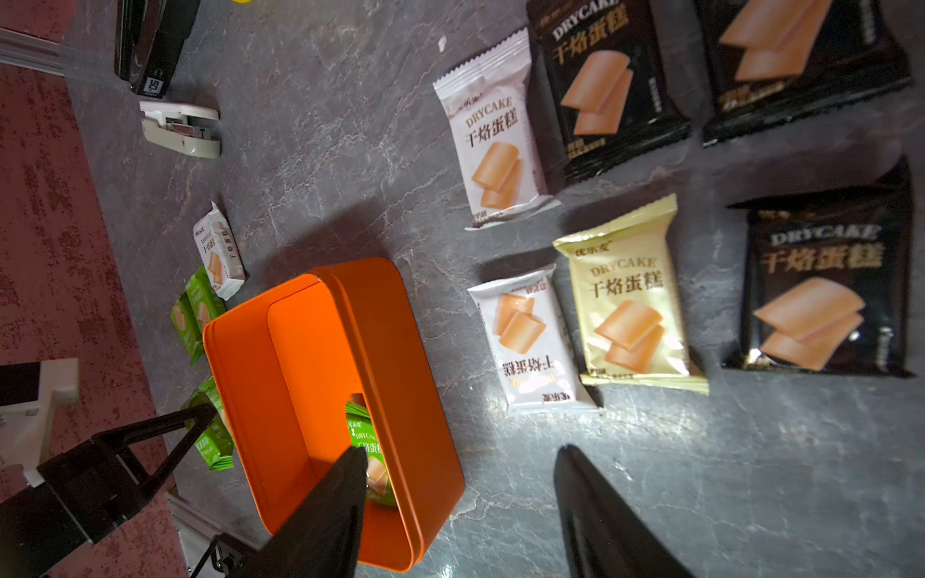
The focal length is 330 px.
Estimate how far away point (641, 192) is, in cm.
15.7
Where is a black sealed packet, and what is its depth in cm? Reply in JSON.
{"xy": [821, 284], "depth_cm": 11.9}
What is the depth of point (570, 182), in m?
0.17
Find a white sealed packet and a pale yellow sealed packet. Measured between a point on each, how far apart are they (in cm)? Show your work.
White sealed packet: at (493, 135), depth ≈ 17.2 cm
Pale yellow sealed packet: at (631, 295), depth ≈ 15.3 cm
Difference across the image ≈ 10.0 cm
Depth difference = 17.2 - 15.3 = 1.9 cm
Distance = √(difference across the image² + depth difference²) = √(10.0² + 1.9²) = 10.2 cm
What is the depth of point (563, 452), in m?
0.09
